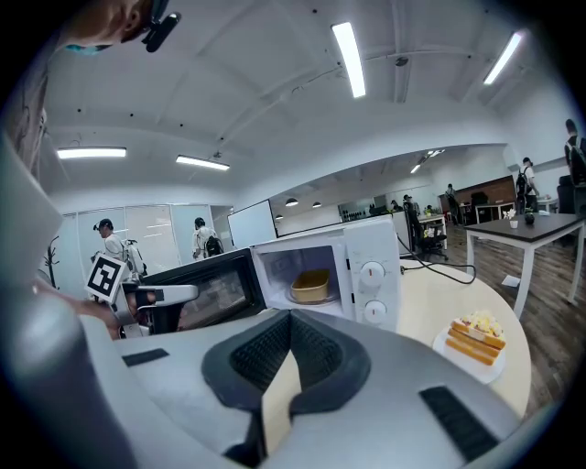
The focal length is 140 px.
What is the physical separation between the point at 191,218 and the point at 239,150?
208.0 centimetres

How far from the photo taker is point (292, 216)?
4.443 metres

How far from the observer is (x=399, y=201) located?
3173 mm

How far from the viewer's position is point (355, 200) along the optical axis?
3.634 meters

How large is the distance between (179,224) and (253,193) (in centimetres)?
207.8

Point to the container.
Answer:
(310, 287)

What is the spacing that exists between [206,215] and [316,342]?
162.06 inches

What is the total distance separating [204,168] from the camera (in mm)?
3021

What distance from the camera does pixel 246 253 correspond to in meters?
0.444

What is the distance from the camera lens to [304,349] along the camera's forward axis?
0.269 feet

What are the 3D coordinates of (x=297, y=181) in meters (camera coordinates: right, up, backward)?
(0.080, 1.318, -3.090)

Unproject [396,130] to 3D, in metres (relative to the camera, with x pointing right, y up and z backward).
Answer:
(2.060, 2.153, -1.956)

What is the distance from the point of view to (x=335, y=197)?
3.835 meters

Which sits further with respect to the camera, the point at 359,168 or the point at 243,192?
the point at 243,192

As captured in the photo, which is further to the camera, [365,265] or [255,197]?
[255,197]

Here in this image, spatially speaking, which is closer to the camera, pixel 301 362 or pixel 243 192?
pixel 301 362

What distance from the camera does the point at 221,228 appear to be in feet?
12.543

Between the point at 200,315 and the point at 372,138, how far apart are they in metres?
3.467
